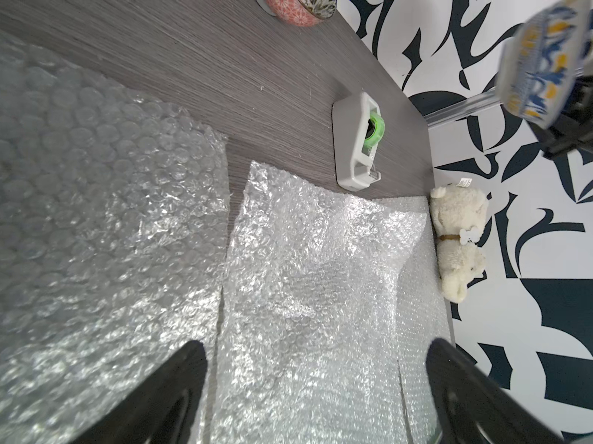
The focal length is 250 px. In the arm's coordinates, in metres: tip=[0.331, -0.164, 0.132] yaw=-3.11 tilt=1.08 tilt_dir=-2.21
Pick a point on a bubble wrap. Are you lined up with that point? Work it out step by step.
Bubble wrap: pixel (88, 178)
Going straight down, the gripper lands at: (182, 330)
Error right in the image ≈ -0.065 m
Error up in the image ≈ 0.078 m
Image right, in the arm's axes = (cos(yaw), sin(yaw)) = (cos(-3.11), sin(-3.11)) = (-1.000, -0.032)
Image up, in the arm's axes = (-sin(yaw), cos(yaw)) = (0.032, -1.000)
Move = error right * image right + error up * image up = -0.065 * (-1.000, -0.032) + 0.078 * (0.032, -1.000) = (0.067, -0.076) m
New position = tip + move = (0.331, -0.164) + (0.067, -0.076) = (0.398, -0.240) m
Length of the move = sqrt(0.067^2 + (-0.076)^2) = 0.101 m
Lined up (within 0.02 m)? 0.101 >= 0.02, so no
